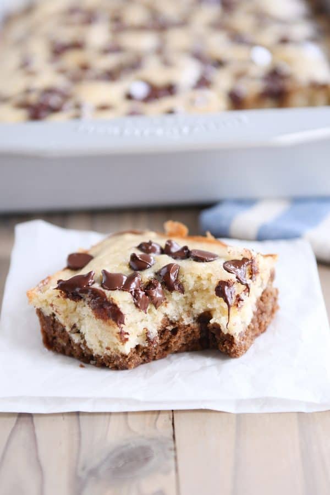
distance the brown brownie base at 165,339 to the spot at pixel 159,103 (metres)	0.14
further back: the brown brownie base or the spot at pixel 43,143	spot at pixel 43,143
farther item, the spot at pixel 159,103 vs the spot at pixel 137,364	spot at pixel 159,103
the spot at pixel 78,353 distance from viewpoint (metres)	0.33
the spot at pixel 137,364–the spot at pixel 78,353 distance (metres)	0.02
